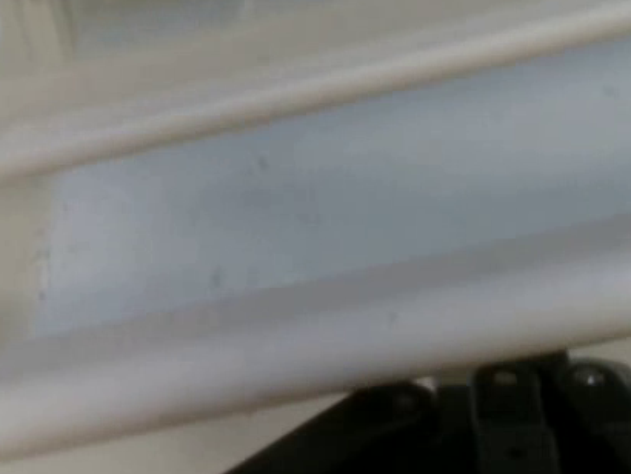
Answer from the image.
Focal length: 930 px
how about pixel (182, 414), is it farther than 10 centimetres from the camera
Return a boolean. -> True
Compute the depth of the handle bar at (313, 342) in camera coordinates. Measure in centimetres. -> Close to 15.9 centimetres.
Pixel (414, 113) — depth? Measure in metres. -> Pixel (414, 113) sits about 0.321 metres away.
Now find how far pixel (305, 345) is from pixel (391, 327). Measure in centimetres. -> Approximately 1.5 centimetres.
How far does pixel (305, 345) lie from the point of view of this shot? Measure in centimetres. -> 15.9 centimetres, roughly.
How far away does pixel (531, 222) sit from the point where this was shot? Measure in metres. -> That's 0.289 metres.
